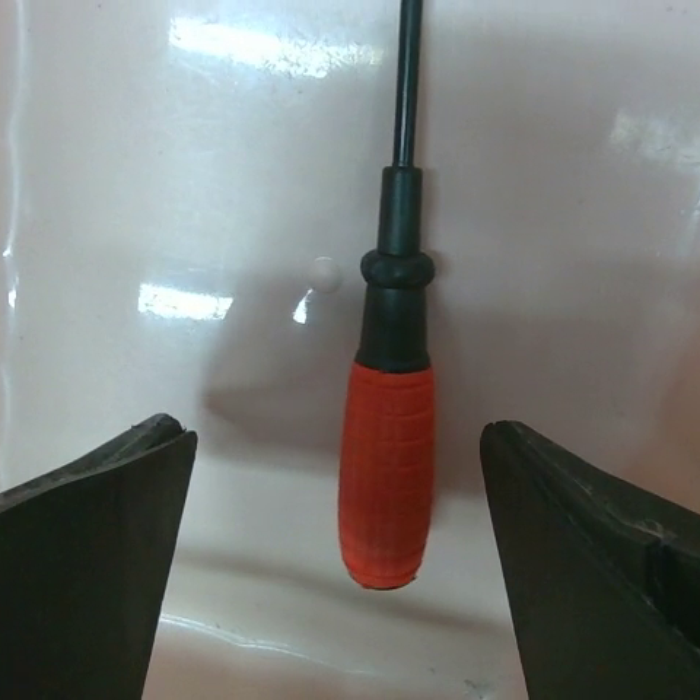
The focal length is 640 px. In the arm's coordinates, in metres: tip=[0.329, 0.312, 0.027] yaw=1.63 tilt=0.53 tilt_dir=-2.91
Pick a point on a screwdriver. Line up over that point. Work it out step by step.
Screwdriver: pixel (391, 416)
Where the gripper would land: (337, 412)
Gap right in the image ≈ 0.013 m
Gap up in the image ≈ 0.007 m
Image right, in the arm's axes = (cos(yaw), sin(yaw)) = (cos(1.63), sin(1.63)) = (-0.059, 0.998)
Image up, in the arm's axes = (-sin(yaw), cos(yaw)) = (-0.998, -0.059)
Move = gap right × image right + gap up × image up = 0.013 × (-0.059, 0.998) + 0.007 × (-0.998, -0.059) = (-0.008, 0.013) m
Target = tip + move = (0.329, 0.312) + (-0.008, 0.013) = (0.321, 0.325) m
Distance to move = √((-0.008)² + 0.013²) = 0.015 m
Lined up already (within 0.02 m)? 0.015 < 0.02, so yes
